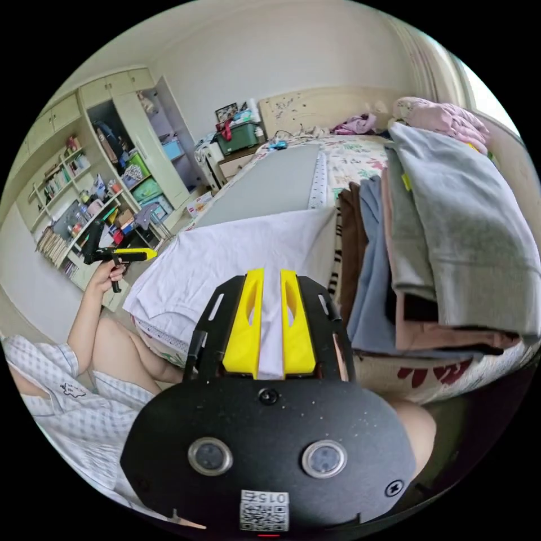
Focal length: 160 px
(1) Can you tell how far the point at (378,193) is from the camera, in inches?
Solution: 13.5 inches
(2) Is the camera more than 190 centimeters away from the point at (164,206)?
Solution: yes
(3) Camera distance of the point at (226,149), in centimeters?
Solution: 240.6 centimeters
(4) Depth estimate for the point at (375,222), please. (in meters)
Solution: 0.347 meters
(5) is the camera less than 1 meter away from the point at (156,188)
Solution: no
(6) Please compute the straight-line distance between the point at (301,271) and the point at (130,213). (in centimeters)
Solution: 344.5 centimeters
